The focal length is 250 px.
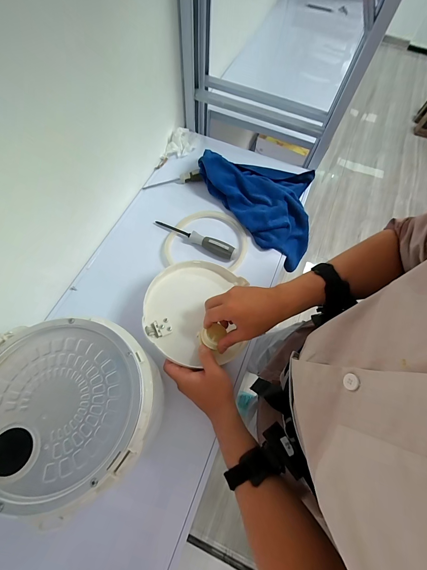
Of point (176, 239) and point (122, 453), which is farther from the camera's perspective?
point (176, 239)

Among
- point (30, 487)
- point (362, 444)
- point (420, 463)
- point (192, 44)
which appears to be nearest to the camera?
point (420, 463)

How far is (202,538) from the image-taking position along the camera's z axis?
43.45 inches

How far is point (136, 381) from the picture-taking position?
0.954ft

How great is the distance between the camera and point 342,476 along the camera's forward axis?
0.686 ft

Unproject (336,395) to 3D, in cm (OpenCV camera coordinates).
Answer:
(12.2, 10.9, 25.1)

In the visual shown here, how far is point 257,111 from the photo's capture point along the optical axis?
0.673 meters

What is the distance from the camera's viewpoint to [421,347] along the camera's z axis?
0.197m

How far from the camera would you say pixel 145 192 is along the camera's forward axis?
2.181 feet

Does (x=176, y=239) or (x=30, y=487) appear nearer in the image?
(x=30, y=487)

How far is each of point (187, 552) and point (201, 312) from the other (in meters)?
1.079

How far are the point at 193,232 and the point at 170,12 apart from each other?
470mm

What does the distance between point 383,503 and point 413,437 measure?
1.89 inches

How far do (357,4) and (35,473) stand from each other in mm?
1900

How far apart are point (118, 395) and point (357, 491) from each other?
0.237 metres

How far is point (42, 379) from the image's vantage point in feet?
0.943

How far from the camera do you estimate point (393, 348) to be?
8.95 inches

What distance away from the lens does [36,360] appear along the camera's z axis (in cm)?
29.6

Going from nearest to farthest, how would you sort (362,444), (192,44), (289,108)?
(362,444) < (192,44) < (289,108)

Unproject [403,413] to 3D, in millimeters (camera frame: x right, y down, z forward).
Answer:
(138, 94, 184)

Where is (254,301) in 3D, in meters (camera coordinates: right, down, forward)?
(0.064, 0.025, 0.392)

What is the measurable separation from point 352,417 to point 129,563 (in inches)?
27.15

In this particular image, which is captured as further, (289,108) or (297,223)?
(289,108)
